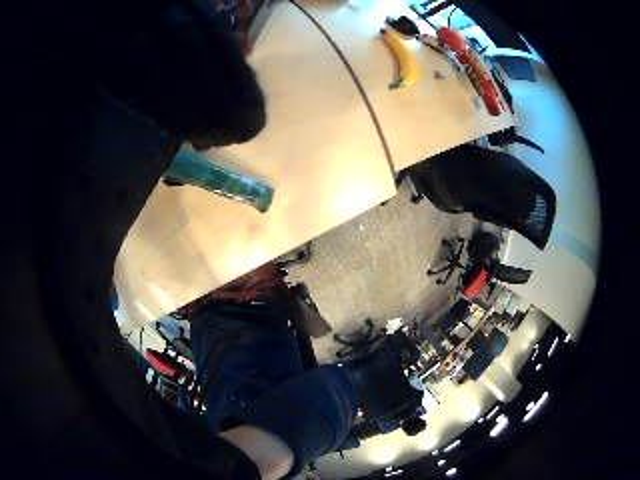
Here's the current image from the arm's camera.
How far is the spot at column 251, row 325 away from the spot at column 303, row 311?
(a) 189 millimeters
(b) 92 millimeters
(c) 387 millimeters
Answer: a
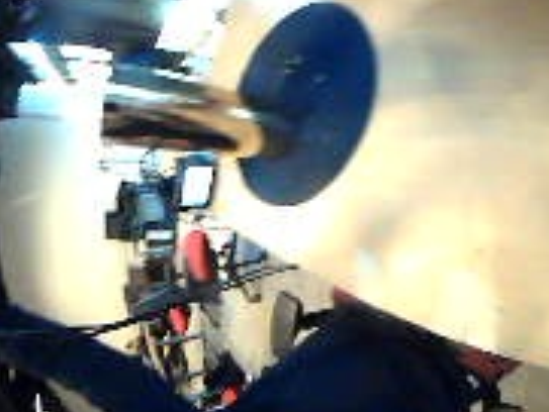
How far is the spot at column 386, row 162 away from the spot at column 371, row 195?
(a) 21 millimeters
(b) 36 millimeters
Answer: b
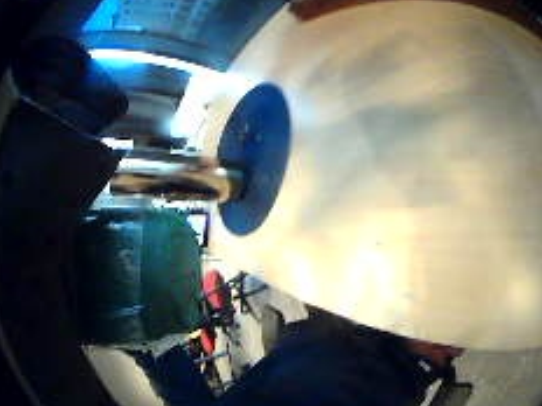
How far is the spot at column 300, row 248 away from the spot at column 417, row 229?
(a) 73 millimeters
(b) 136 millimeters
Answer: b
